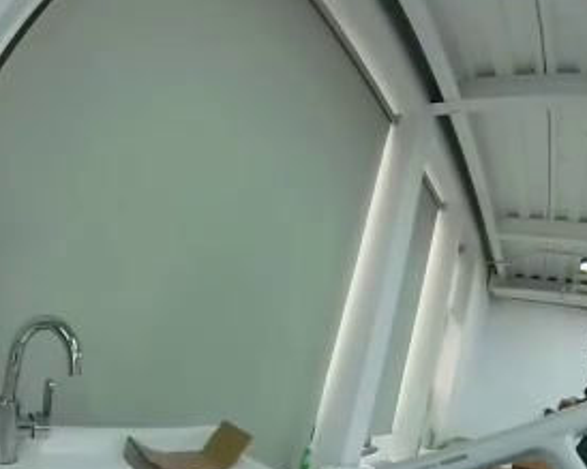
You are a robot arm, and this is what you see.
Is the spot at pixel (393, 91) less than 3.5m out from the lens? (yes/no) yes
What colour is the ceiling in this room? The ceiling is white.
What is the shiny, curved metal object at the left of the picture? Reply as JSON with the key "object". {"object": "faucet"}
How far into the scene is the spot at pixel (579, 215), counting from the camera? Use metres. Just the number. 2.4
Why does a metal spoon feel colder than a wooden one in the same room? Metal conducts heat away from your hand faster than wood does, so it feels colder even at the same temperature.
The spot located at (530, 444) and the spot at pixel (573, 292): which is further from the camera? spot at pixel (573, 292)
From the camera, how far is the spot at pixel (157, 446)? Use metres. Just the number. 0.6
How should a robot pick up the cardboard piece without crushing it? Pinch it gently by one of its raised flaps or edges and lift slowly.
